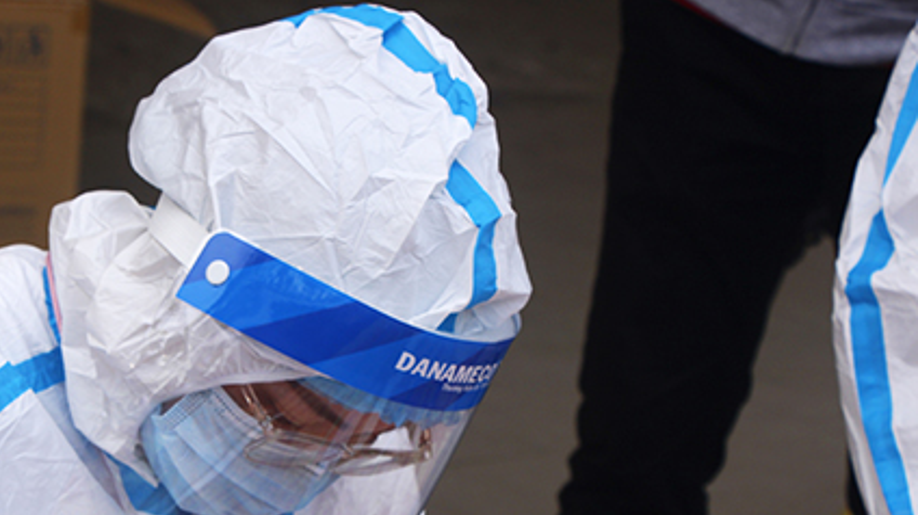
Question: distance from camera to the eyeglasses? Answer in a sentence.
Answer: From the viewpoint of this photo, the eyeglasses are 1.6 meters away.

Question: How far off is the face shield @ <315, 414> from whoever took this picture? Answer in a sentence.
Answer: The face shield @ <315, 414> has a depth from the camera of 1.6 meters.

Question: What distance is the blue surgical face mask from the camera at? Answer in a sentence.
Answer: The depth of the blue surgical face mask is 1.6 meters.

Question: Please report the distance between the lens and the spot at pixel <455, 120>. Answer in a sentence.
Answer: The spot at pixel <455, 120> sits 1.5 meters from the camera.

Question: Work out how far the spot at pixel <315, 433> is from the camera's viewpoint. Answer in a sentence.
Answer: The spot at pixel <315, 433> sits 1.6 meters from the camera.

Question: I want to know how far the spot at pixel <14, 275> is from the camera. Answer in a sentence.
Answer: The photo places the spot at pixel <14, 275> at a depth of 1.7 meters.

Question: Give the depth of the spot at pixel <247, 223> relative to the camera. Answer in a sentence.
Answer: Measured from the camera, the spot at pixel <247, 223> is 1.5 meters away.

